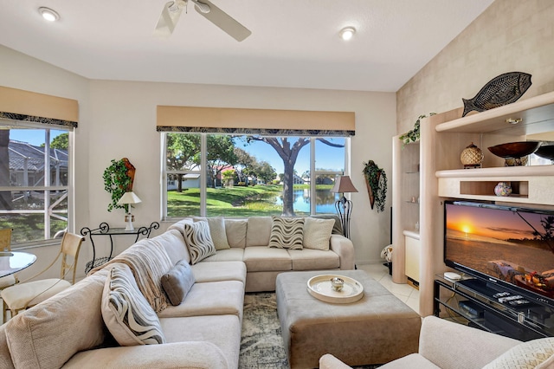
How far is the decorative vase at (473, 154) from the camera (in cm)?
223.8
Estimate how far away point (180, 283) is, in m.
1.80
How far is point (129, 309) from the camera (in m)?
1.13
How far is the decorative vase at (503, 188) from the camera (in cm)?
193.0
